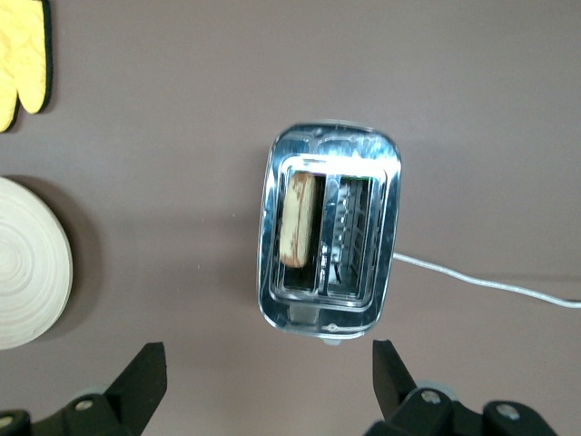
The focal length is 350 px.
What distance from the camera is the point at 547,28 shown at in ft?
1.696

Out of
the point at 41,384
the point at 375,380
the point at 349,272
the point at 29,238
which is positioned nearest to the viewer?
the point at 375,380

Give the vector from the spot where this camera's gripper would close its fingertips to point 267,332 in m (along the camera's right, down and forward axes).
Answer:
(-0.033, 0.136, 0.442)

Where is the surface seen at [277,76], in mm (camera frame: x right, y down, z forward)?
(-24, -224, 550)

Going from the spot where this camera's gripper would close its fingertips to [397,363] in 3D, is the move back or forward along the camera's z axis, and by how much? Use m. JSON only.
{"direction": "back", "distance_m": 0.037}

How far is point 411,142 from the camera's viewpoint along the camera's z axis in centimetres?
55.0

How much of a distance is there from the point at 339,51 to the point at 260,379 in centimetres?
56.2

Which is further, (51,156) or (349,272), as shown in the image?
(51,156)

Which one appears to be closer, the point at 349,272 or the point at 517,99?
the point at 349,272

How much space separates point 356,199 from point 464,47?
320 mm

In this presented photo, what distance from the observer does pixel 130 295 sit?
613mm

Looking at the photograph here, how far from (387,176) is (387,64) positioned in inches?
9.74

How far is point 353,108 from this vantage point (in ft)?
1.801

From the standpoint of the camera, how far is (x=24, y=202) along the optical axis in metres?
0.563

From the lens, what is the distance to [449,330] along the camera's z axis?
0.584 m

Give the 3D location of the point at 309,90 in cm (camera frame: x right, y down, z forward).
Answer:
(2.6, -20.2, 55.0)

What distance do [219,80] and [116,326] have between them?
0.462m

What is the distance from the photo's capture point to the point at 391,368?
0.123m

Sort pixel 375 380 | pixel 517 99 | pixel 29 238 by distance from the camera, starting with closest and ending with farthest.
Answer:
1. pixel 375 380
2. pixel 517 99
3. pixel 29 238

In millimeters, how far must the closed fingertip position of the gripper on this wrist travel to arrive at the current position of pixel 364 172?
263

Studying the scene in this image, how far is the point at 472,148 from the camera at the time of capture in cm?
54.6

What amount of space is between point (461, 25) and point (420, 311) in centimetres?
45.0

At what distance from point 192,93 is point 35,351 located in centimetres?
55.0

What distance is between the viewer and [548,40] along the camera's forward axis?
519 millimetres

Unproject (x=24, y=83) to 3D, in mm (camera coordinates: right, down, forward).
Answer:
(-430, -218, 557)

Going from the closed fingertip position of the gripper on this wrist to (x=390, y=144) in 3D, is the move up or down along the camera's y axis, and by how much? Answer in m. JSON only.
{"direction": "up", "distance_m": 0.141}

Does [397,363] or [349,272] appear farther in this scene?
[349,272]
